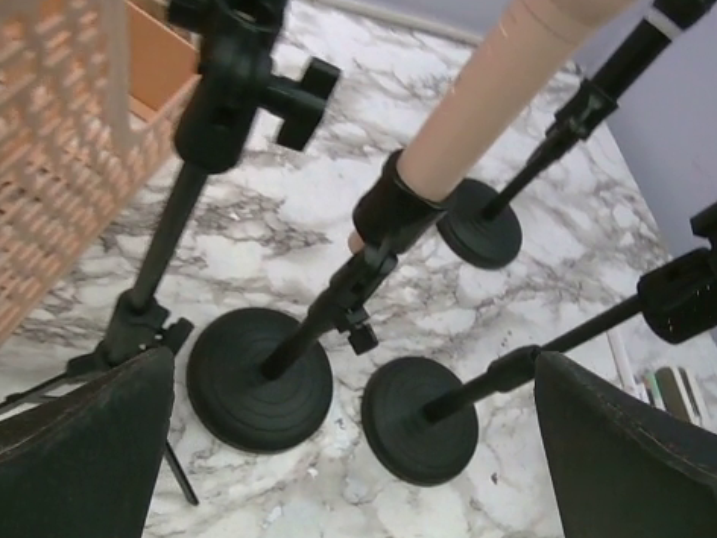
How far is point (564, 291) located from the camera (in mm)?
679

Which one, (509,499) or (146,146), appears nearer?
(146,146)

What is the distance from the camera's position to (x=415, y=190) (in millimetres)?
302

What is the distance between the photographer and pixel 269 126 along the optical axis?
0.587 meters

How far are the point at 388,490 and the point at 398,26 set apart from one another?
0.587m

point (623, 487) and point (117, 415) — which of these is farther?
point (117, 415)

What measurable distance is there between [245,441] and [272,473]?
33mm

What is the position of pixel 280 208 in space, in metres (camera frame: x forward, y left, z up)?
(0.543, 0.070, 0.054)

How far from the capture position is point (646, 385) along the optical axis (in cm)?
66.0

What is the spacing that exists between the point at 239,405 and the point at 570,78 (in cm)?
79.2

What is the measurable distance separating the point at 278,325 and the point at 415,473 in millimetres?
158

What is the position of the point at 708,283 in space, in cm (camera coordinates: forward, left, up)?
(29.6, -17.9, -0.7)

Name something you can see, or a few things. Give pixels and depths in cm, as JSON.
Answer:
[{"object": "tripod stand", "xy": [189, 161], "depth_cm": 17.9}]

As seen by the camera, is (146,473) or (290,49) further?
(290,49)

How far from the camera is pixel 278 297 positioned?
19.61 inches

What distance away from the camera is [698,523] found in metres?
0.070

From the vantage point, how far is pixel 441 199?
31.1cm

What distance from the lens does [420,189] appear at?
301 millimetres
